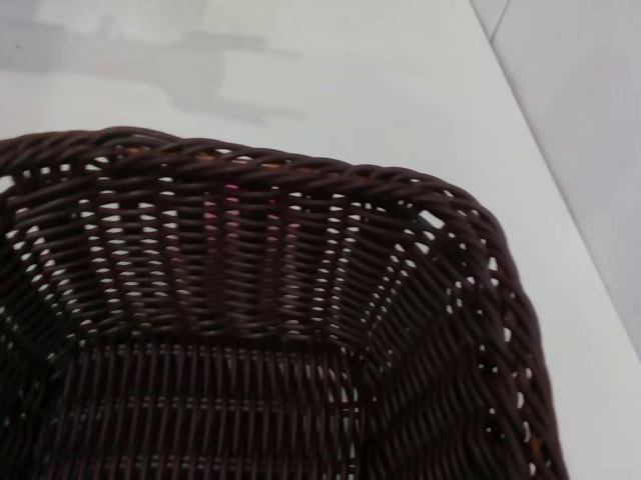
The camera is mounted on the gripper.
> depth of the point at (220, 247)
roughly 10.3 inches
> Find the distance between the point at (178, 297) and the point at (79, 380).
roughly 2.3 inches
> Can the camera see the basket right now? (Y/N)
Y
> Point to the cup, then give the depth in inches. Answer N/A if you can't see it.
N/A
